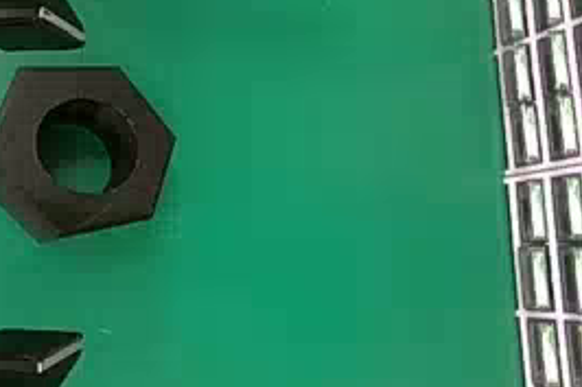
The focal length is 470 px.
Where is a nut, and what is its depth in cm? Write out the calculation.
Location: (143, 143)
Endpoints: (72, 68), (72, 235)
Size in pixels = 235 − 68 = 167 px
Physical size ≈ 8.5 cm
Distance = focal length × physical size ÷ size in pixels = 470 × 8.5 ÷ 167 = 23.9 cm
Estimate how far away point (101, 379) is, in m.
0.279
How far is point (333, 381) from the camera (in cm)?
38.3
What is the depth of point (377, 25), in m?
0.475
